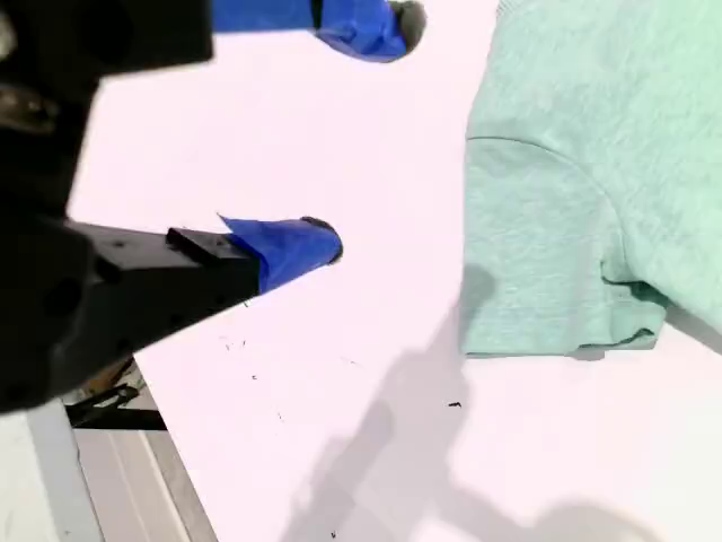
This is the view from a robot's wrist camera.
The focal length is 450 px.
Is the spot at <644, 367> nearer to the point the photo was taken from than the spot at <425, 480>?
Yes.
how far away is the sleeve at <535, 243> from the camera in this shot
14.2 cm.
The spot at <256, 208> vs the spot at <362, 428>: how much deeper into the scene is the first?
5.6 cm.
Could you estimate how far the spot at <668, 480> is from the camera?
11.9 cm.
